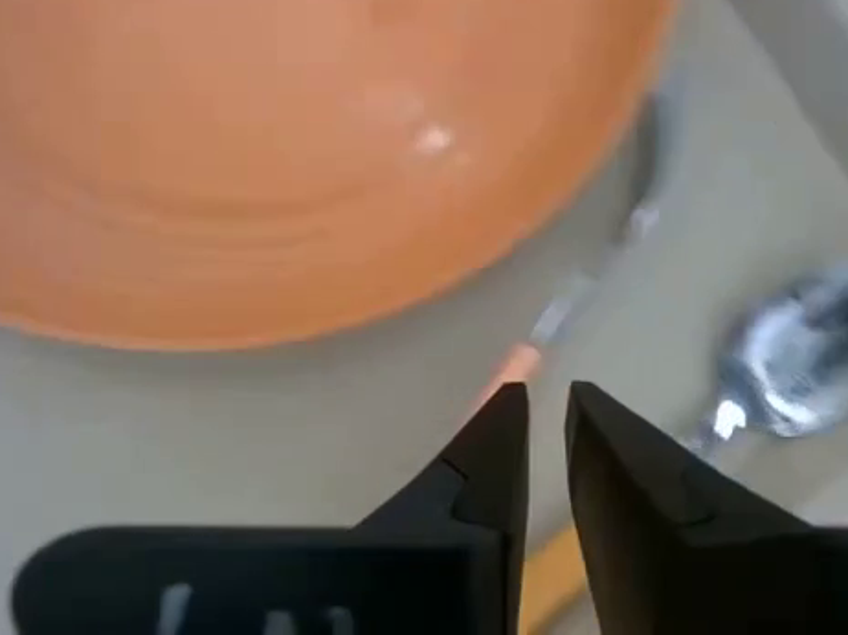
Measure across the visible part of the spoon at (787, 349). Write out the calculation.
Real span ~ 4.2 cm
Edge pixels: (760, 303), (833, 424)
Span in the image = sqrt((833 - 760)**2 + (424 - 303)**2) = 141 px
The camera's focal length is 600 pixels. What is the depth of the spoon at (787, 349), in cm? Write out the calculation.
Depth = focal length * real span / span in the image = 600 * 4.2 / 141 = 17.9 cm
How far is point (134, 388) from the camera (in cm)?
16.5
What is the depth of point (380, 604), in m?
0.035
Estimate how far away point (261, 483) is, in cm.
16.5
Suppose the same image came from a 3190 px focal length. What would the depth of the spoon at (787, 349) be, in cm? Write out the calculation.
Depth = focal length * real span / span in the image = 3190 * 4.2 / 141 = 95.0 cm
